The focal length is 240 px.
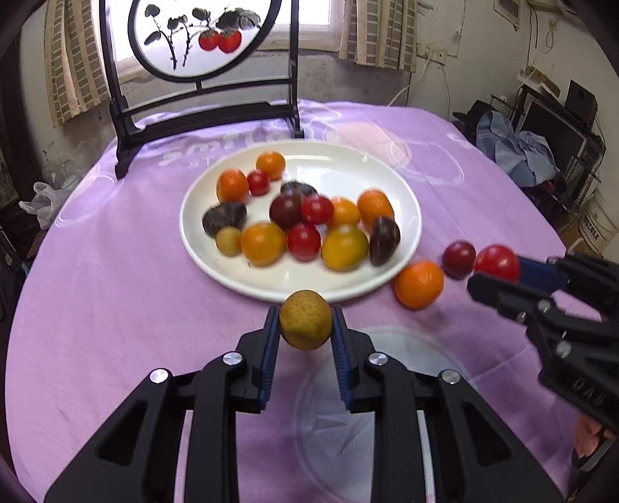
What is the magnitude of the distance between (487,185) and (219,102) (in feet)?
3.368

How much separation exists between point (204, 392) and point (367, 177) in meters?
0.304

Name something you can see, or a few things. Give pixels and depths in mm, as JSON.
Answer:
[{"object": "yellow-brown fruit", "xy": [304, 325], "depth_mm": 104}, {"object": "white plate", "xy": [409, 214], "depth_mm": 244}]

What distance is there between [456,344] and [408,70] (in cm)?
102.7

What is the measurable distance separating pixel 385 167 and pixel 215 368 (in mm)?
296

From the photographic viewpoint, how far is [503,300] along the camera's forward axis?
89 mm

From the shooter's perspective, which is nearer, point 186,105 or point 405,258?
point 405,258

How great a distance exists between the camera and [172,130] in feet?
1.217

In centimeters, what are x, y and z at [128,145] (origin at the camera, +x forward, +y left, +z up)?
(34.7, 35.7, 21.2)

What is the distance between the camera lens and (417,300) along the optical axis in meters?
0.185

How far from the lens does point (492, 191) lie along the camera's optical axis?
1.101ft

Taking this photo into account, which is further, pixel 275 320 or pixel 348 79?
pixel 348 79

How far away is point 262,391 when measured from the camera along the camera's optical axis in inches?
2.76

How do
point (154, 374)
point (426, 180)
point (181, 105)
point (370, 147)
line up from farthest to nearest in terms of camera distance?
point (181, 105) > point (370, 147) > point (426, 180) > point (154, 374)

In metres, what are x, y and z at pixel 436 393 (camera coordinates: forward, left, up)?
(0.063, -0.043, -0.047)

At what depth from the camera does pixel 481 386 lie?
0.493ft

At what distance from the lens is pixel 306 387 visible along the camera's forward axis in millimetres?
158

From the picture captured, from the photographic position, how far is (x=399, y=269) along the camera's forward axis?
0.607 feet
